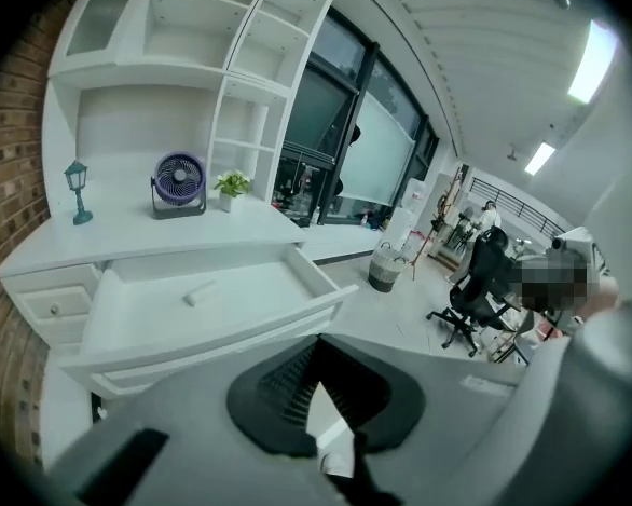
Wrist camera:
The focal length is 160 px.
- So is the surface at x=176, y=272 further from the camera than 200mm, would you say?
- Yes.
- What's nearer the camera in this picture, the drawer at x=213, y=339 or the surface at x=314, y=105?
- The drawer at x=213, y=339.
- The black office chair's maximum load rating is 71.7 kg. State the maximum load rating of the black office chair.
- 71.7 kg
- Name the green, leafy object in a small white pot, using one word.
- Plant
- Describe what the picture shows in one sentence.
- A wide-angle view from a gripper shows a white desk with shelves and an open drawer, with a small fan, a lantern-shaped ornament and a potted plant on top, and a room with large windows and a black office chair beyond.
